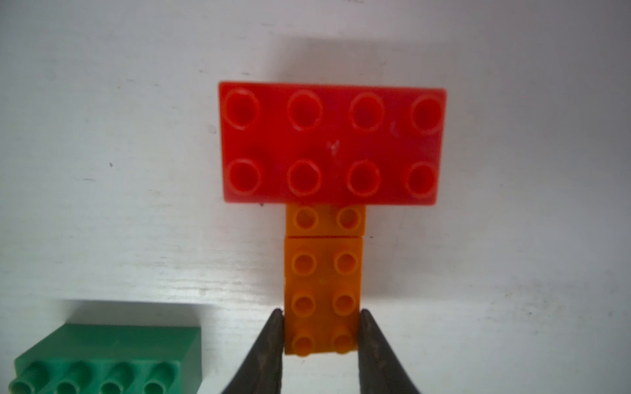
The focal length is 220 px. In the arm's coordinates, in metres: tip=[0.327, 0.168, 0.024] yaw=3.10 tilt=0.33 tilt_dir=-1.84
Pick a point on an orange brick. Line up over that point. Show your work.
Orange brick: at (322, 273)
Where the gripper would land: (318, 321)
Gap right in the picture ≈ 0.001 m
Gap up in the picture ≈ 0.024 m
Picture right, in the arm's axes = (cos(yaw), sin(yaw)) = (cos(3.10), sin(3.10)) = (-0.999, 0.042)
Picture up, in the arm's axes = (-sin(yaw), cos(yaw)) = (-0.042, -0.999)
Move = gap right × picture right + gap up × picture up = 0.001 × (-0.999, 0.042) + 0.024 × (-0.042, -0.999) = (-0.002, -0.024) m
New position = tip + move = (0.327, 0.168) + (-0.002, -0.024) = (0.325, 0.144) m
Distance to move = √((-0.002)² + (-0.024)²) = 0.024 m
Lined up to begin with (within 0.02 m)? 0.024 ≥ 0.02, so no
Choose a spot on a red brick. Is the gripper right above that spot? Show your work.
Red brick: at (332, 142)
Where the gripper would land: (318, 321)
Gap right in the picture ≈ 0.001 m
Gap up in the picture ≈ 0.069 m
Picture right, in the arm's axes = (cos(yaw), sin(yaw)) = (cos(3.10), sin(3.10)) = (-0.999, 0.042)
Picture up, in the arm's axes = (-sin(yaw), cos(yaw)) = (-0.042, -0.999)
Move = gap right × picture right + gap up × picture up = 0.001 × (-0.999, 0.042) + 0.069 × (-0.042, -0.999) = (-0.004, -0.069) m
New position = tip + move = (0.327, 0.168) + (-0.004, -0.069) = (0.323, 0.099) m
Distance to move = √((-0.004)² + (-0.069)²) = 0.069 m
Lined up (within 0.02 m)? 0.069 ≥ 0.02, so no
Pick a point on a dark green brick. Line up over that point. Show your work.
Dark green brick: at (109, 351)
Where the gripper would land: (318, 321)
Gap right in the picture ≈ -0.089 m
Gap up in the picture ≈ -0.012 m
Picture right, in the arm's axes = (cos(yaw), sin(yaw)) = (cos(3.10), sin(3.10)) = (-0.999, 0.042)
Picture up, in the arm's axes = (-sin(yaw), cos(yaw)) = (-0.042, -0.999)
Move = gap right × picture right + gap up × picture up = -0.089 × (-0.999, 0.042) + (-0.012) × (-0.042, -0.999) = (0.089, 0.008) m
New position = tip + move = (0.327, 0.168) + (0.089, 0.008) = (0.416, 0.176) m
Distance to move = √(0.089² + 0.008²) = 0.089 m
Lined up to begin with (within 0.02 m)? 0.089 ≥ 0.02, so no
